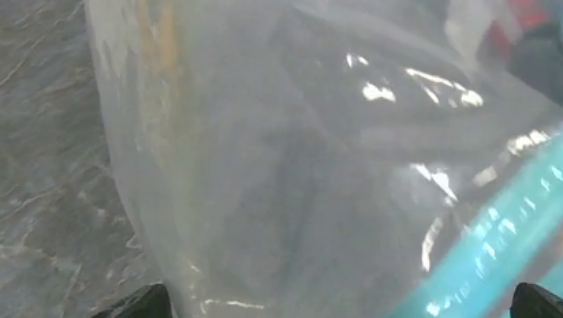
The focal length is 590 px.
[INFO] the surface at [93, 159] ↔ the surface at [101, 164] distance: 4 millimetres.
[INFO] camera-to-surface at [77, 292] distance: 255 millimetres.
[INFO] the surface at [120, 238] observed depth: 267 millimetres.
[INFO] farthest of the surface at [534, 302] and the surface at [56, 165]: The surface at [56, 165].
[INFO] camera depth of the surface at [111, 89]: 285 millimetres.
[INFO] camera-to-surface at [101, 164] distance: 273 millimetres.
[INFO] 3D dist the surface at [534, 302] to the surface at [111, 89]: 218 millimetres.
